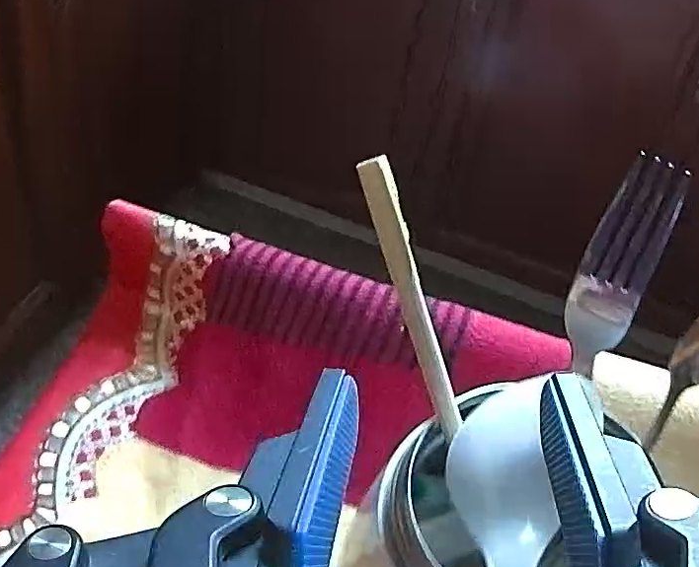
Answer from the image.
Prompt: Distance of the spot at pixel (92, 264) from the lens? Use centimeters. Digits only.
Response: 94.4

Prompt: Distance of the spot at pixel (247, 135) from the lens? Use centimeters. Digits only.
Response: 110.9

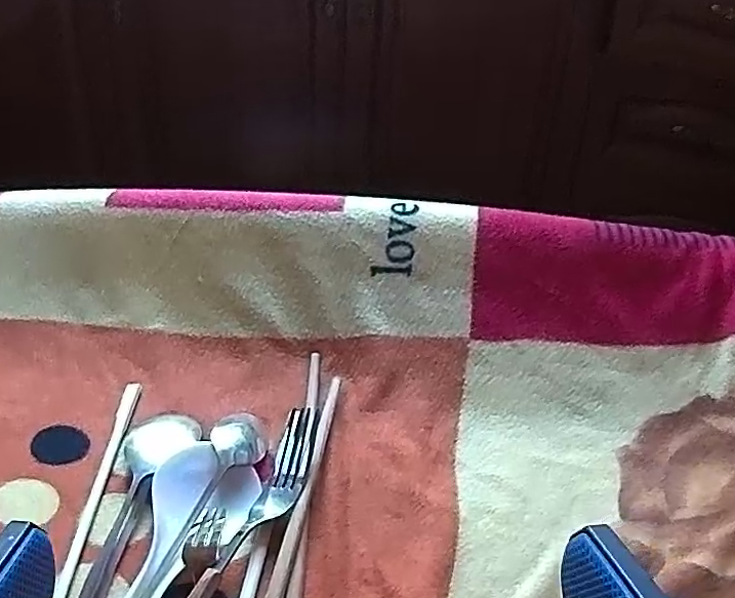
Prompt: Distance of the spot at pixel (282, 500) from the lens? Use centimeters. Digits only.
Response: 29.1

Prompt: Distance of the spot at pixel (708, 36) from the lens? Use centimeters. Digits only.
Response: 84.5

